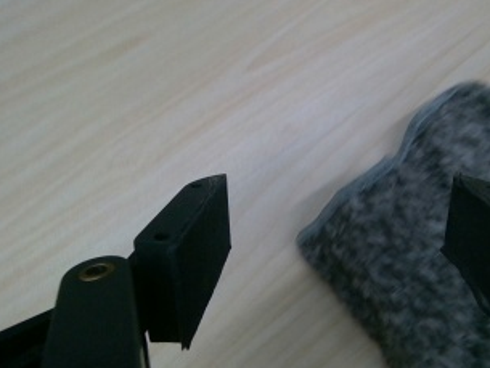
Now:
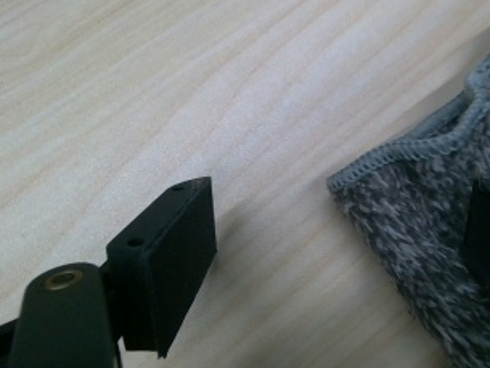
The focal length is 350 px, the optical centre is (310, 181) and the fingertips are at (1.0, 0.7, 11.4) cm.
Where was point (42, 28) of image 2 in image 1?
[146, 143]
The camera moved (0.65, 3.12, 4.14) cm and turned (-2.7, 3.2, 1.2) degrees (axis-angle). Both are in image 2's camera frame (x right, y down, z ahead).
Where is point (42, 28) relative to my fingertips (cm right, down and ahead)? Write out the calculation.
In image 1: (146, 143)
Lens distortion: small
Without the rotation = (146, 143) rotated by (2.7, -3.2, -1.2) degrees = (119, 129)
Disparity in y = 129 − 28 = 101 px
Pixels from centre = 129 − 181 = -52 px
Depth = (focal length × move down − pixels from centre × move ahead) / disparity = (350 × 3.12 − (-52) × 4.14) / 101 = (1092 − (-215.28)) / 101 = 1307.28 / 101 = 12.9 cm
Right of the camera = (x − centre x) × depth / focal length = (42 − 310) × 12.9 / 350 = -9.9 cm
Down from the camera = (y − centre y) × depth / focal length = (28 − 181) × 12.9 / 350 = -5.6 cm
From the fingertips = (right, down, depth) − fingertips = (-9.9, -5.6, 12.9) − (1.0, 0.7, 11.4) = (-10.9, -6.3, 1.5) cm
Between the fingers? no
